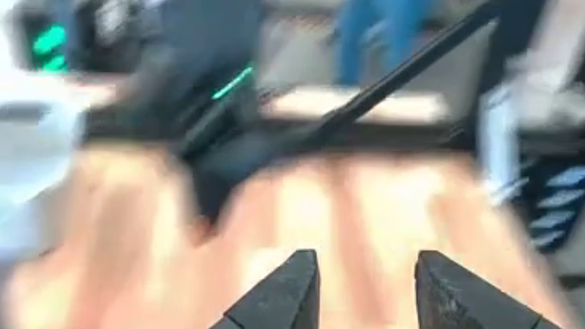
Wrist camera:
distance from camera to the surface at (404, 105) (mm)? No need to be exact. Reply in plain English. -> The camera is 847 millimeters from the surface at (404, 105).
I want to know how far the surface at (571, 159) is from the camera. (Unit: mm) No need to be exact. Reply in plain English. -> 751 millimeters.
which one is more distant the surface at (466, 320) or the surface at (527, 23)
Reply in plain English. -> My answer is the surface at (527, 23).
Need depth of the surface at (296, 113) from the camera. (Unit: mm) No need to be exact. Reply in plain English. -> About 786 millimeters.
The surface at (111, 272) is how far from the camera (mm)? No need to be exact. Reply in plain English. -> Estimated at 517 millimeters.
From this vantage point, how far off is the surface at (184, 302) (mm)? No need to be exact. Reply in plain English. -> Looks like 493 millimeters.
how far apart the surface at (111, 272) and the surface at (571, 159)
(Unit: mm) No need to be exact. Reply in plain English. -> About 648 millimeters, straight-line.
